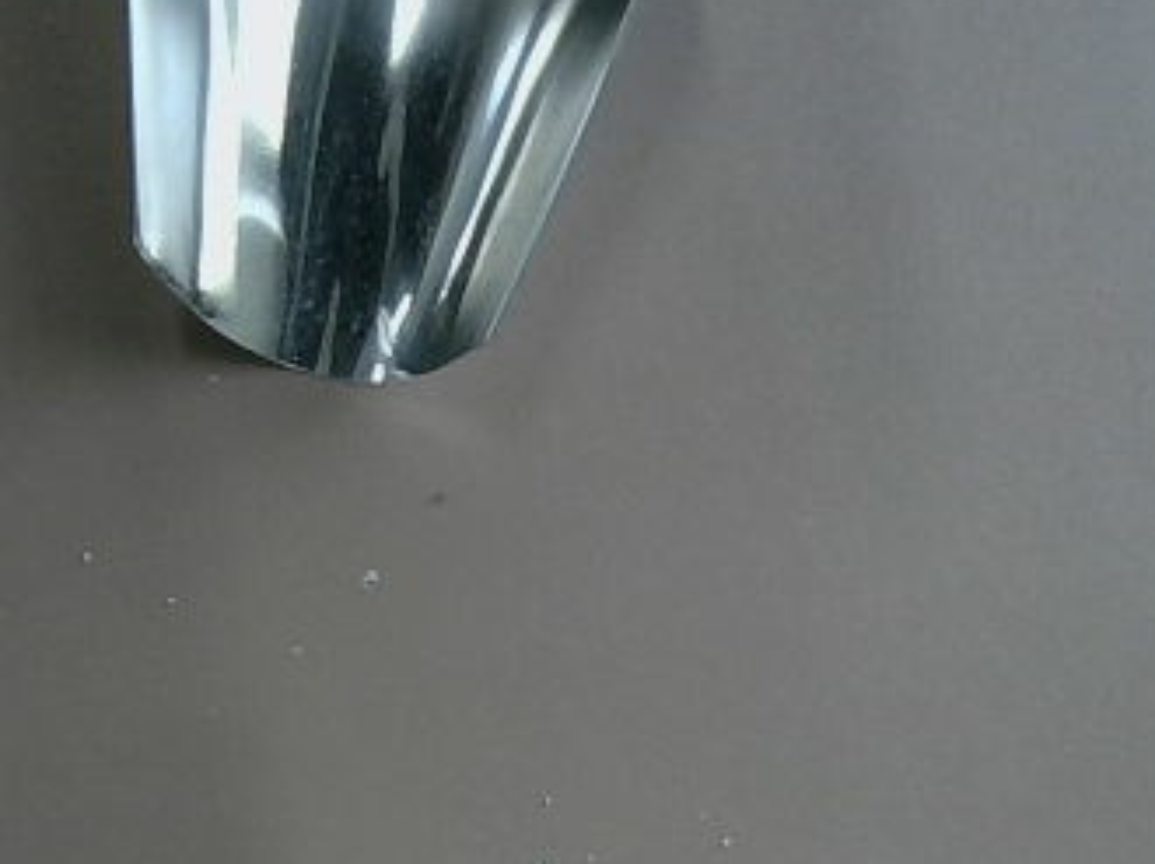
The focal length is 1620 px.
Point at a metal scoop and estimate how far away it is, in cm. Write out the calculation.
Pixel: (393, 50)
Endpoints: (127, 69), (607, 69)
Size in the image = 607 - 127 = 480 px
True size ~ 8.7 cm
Distance = focal length * true size / size in the image = 1620 * 8.7 / 480 = 29.4 cm
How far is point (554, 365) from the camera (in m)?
0.321
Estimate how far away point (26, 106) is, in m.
0.319
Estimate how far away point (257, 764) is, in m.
0.323
